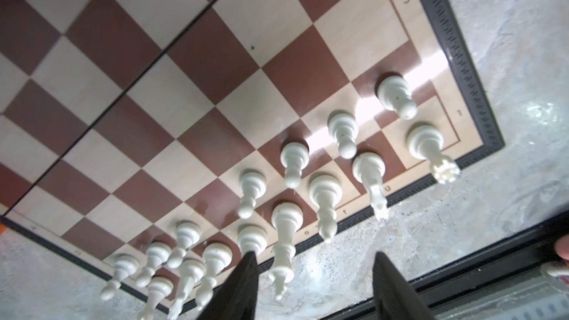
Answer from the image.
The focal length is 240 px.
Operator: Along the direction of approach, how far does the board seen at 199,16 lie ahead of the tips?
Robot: roughly 0.052 meters
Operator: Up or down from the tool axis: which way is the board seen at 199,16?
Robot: up
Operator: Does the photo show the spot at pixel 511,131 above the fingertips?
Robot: yes
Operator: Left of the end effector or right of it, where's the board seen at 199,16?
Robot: left
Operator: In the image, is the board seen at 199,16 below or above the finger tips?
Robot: above
